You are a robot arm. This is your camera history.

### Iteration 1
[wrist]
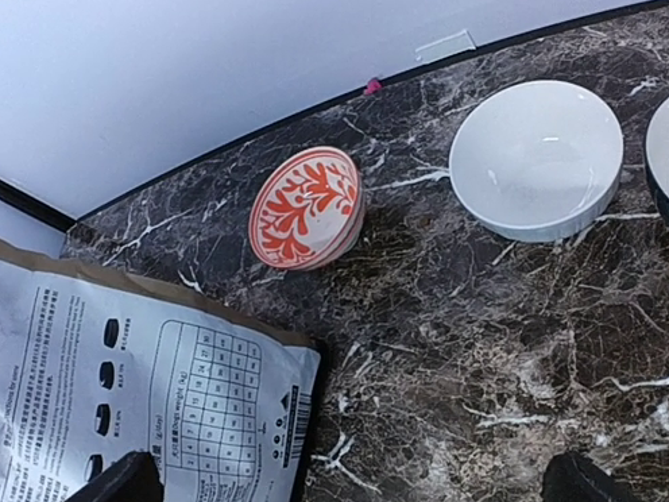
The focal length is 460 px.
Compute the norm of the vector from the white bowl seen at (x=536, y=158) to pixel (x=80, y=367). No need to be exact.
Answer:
33 centimeters
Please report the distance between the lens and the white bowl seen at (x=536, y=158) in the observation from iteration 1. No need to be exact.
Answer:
31 centimeters

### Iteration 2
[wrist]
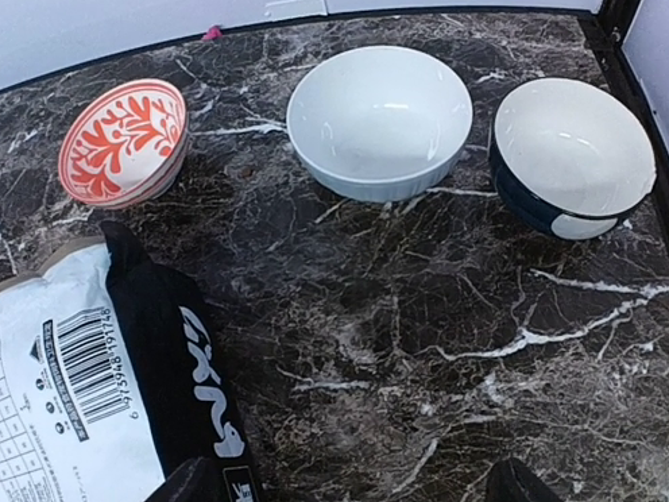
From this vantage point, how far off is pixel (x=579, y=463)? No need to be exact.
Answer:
24 centimeters
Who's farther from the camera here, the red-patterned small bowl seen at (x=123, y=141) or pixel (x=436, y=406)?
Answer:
the red-patterned small bowl seen at (x=123, y=141)
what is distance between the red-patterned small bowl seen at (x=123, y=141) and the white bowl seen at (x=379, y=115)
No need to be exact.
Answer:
22 centimeters
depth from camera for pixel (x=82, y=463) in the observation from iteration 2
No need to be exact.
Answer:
18 centimeters
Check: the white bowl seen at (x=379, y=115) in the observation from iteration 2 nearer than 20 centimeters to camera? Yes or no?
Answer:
no
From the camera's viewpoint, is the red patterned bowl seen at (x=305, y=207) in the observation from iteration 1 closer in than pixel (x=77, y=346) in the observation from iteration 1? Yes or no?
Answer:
no
